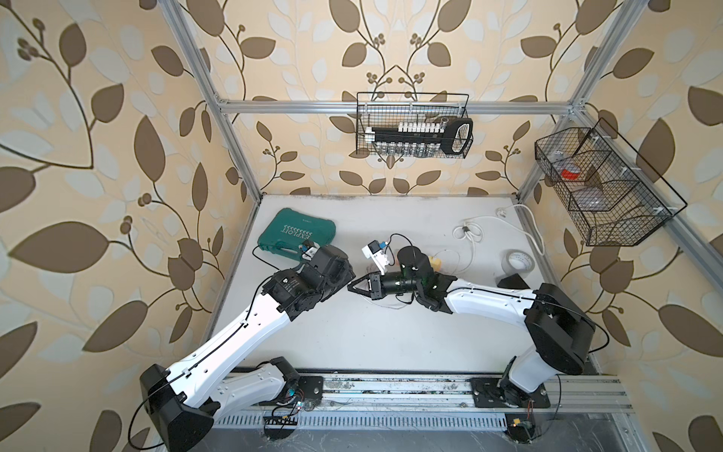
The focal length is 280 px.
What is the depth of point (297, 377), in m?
0.67
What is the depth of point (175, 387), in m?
0.40
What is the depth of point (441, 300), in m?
0.61
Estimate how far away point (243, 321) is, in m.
0.45
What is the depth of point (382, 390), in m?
0.76
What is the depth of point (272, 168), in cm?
116.3
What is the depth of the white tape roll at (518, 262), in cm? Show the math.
Opposite edges: (501, 260), (534, 264)
Real span ~ 11.4 cm
Span in the image = sqrt((534 - 501)**2 + (264 - 260)**2) = 33 px
Depth = focal length * real span / span in the image = 280 * 11.4 / 33 = 96.7 cm
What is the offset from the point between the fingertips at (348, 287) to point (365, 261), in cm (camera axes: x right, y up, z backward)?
4.7, 7.3, 2.1
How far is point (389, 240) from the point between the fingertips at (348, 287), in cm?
17.1
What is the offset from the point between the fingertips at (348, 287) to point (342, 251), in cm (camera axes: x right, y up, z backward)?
0.1, 11.0, 15.1
